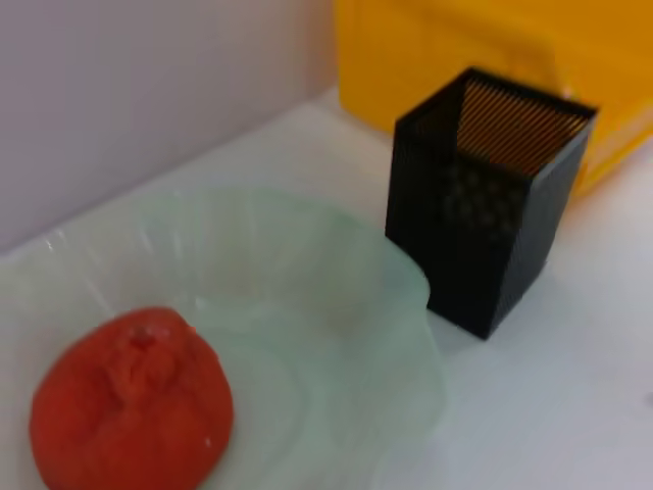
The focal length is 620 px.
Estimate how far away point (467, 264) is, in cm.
31.9
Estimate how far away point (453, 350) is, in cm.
32.8
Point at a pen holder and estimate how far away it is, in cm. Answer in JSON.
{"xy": [480, 204], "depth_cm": 29.2}
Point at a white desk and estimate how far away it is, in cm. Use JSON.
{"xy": [571, 399], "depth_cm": 30.8}
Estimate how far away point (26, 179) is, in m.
0.39
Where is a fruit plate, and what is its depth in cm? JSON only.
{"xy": [347, 338], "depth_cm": 32.2}
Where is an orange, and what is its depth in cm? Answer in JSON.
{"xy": [131, 403], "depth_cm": 24.2}
